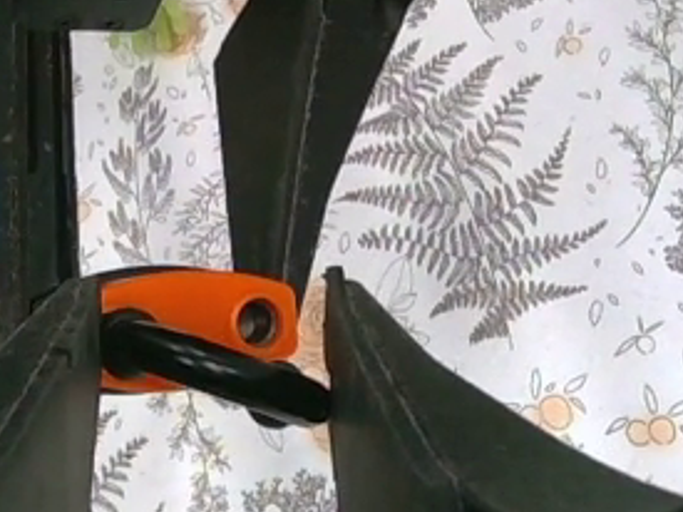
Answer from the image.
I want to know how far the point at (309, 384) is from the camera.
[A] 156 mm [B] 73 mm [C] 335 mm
A
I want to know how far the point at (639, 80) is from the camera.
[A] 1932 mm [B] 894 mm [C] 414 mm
C
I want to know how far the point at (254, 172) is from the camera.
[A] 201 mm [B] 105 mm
A
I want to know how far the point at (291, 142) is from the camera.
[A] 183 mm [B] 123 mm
A
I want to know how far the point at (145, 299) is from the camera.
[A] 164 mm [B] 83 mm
A
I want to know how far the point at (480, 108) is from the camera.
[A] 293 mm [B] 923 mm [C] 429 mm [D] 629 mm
C
